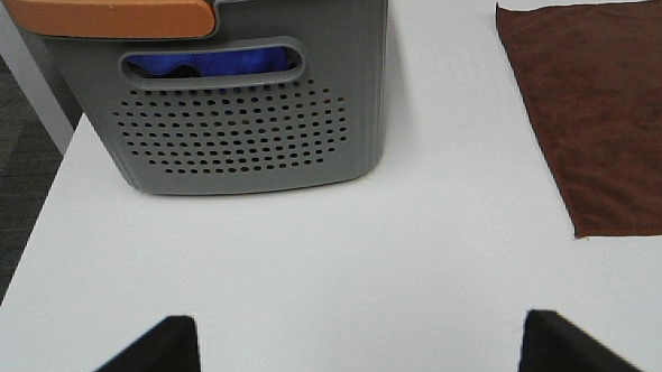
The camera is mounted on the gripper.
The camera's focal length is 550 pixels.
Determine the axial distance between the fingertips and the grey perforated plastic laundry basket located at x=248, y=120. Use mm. approx. 303 millimetres
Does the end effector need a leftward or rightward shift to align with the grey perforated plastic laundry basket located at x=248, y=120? left
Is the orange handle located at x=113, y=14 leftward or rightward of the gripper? left
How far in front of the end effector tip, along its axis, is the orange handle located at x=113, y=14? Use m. approx. 0.245 metres
